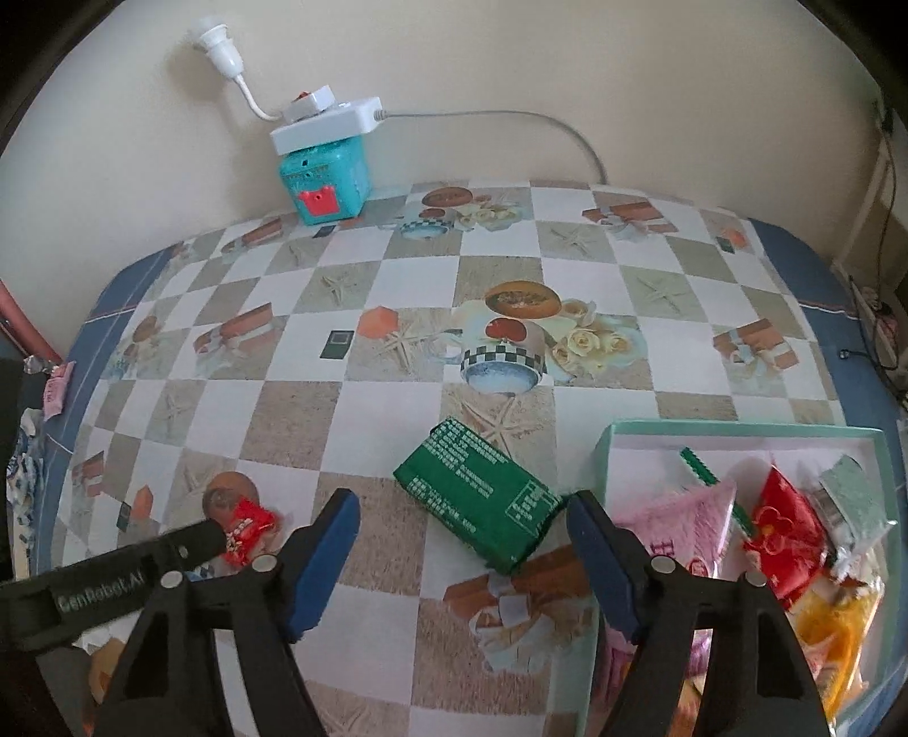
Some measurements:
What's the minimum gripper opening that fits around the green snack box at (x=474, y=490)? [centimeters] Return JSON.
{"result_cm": 4.1}
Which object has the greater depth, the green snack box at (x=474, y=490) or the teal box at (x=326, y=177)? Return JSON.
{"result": "teal box"}
